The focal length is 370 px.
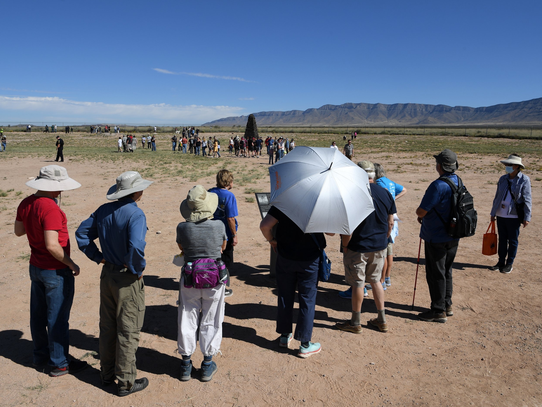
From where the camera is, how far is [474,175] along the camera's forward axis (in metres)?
18.6

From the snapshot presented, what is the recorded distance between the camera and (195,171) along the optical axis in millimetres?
20378

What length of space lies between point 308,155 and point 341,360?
221 centimetres

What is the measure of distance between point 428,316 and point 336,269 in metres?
1.99

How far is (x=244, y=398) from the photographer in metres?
3.38

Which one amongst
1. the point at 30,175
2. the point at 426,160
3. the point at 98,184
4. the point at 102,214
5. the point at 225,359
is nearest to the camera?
the point at 102,214

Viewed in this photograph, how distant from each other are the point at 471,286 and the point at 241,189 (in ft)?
34.0

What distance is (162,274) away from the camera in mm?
6258

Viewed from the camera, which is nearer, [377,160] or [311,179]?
[311,179]

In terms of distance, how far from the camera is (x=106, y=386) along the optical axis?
11.4ft

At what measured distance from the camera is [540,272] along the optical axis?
6.30 meters

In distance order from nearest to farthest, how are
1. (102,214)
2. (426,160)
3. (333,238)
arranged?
(102,214) → (333,238) → (426,160)

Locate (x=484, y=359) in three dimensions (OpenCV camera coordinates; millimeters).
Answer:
(2292, 1677, 3937)

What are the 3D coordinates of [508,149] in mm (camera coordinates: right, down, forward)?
(22895, -5234, 35190)

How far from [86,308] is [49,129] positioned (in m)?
79.5

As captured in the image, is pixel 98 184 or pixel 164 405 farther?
pixel 98 184

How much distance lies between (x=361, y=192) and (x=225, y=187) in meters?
1.99

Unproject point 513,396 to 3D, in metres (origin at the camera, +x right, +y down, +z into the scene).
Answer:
(2.25, 1.78, 3.39)

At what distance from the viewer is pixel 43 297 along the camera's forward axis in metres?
3.53

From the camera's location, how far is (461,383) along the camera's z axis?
3.57 meters

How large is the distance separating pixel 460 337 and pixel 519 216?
299 cm

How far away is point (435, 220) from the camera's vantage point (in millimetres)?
4462

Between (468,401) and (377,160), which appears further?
(377,160)
